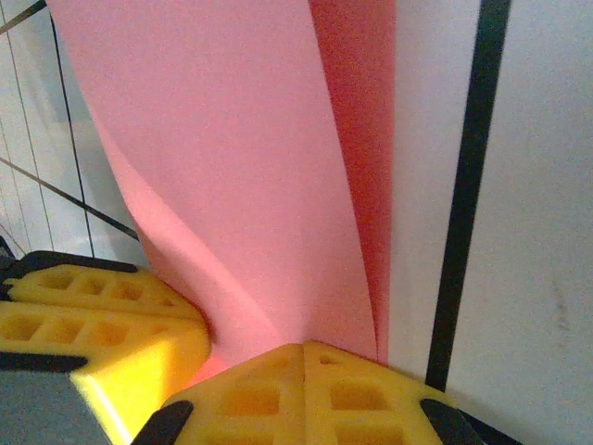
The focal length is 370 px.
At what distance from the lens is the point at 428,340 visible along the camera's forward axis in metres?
0.06

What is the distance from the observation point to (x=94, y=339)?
0.10 meters

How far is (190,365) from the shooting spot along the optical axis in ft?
0.38

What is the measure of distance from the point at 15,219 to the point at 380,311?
1.314 feet

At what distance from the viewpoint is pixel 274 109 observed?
0.232 feet

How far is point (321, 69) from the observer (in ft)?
0.20

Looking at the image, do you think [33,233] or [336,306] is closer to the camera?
[336,306]

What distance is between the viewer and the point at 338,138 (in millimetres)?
63

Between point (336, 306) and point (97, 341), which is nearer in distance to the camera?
point (336, 306)

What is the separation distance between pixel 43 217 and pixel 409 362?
27.8cm

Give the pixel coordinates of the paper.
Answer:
[223, 158]

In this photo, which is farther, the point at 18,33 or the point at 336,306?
the point at 18,33

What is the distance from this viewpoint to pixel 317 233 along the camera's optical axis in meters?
0.07

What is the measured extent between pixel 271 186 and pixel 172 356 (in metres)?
0.07

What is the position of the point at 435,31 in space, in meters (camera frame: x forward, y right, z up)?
(0.050, 0.019, 0.027)

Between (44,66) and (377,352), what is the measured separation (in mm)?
199

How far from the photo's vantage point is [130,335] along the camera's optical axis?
0.346ft

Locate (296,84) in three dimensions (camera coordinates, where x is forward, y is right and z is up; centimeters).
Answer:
(6.5, 0.0, 2.5)
